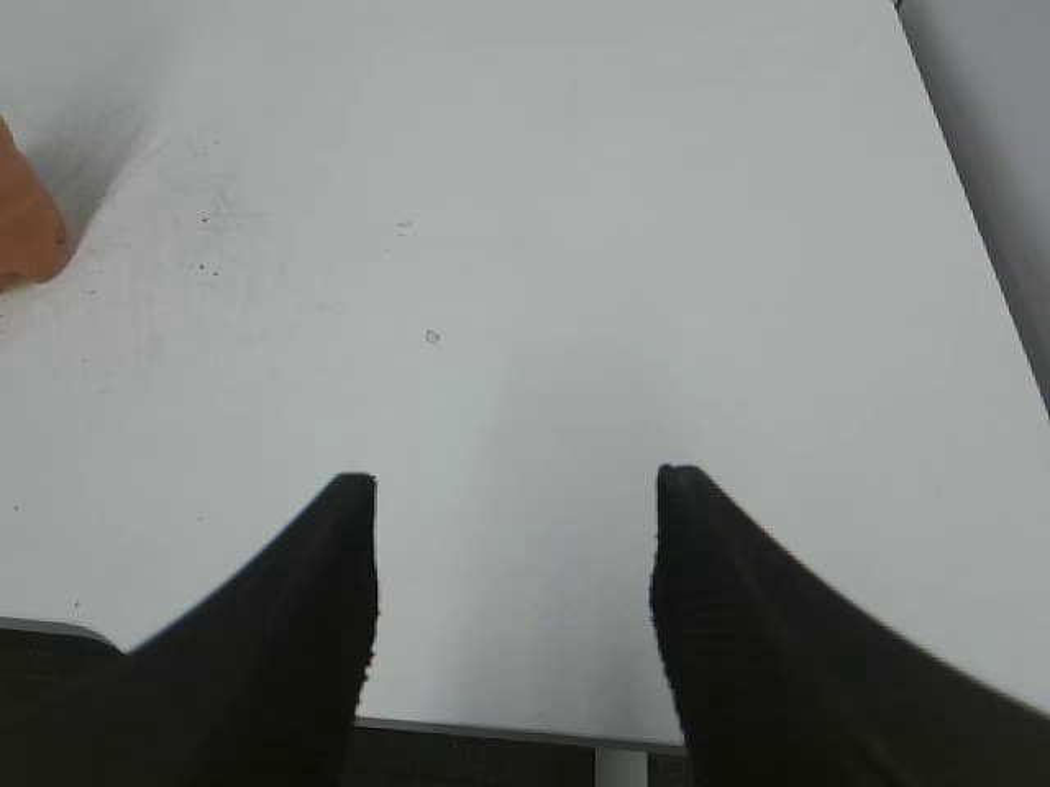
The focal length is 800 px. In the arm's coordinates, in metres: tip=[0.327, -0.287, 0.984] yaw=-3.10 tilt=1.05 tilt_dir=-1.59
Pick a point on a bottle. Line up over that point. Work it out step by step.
Bottle: pixel (25, 222)
Going straight down, the gripper lands at: (455, 780)
Gap right in the picture: about -0.223 m
Gap up in the picture: about 0.248 m
Picture right, in the arm's axes = (cos(yaw), sin(yaw)) = (cos(-3.10), sin(-3.10)) = (-0.999, -0.042)
Picture up, in the arm's axes = (-sin(yaw), cos(yaw)) = (0.042, -0.999)
Move = gap right * picture right + gap up * picture up = -0.223 * (-0.999, -0.042) + 0.248 * (0.042, -0.999) = (0.233, -0.238) m
Goal = tip + move = (0.327, -0.287) + (0.233, -0.238) = (0.560, -0.525) m
Distance to move = sqrt(0.233^2 + (-0.238)^2) = 0.333 m
Lined up before moving (within 0.02 m)? 0.333 >= 0.02, so no
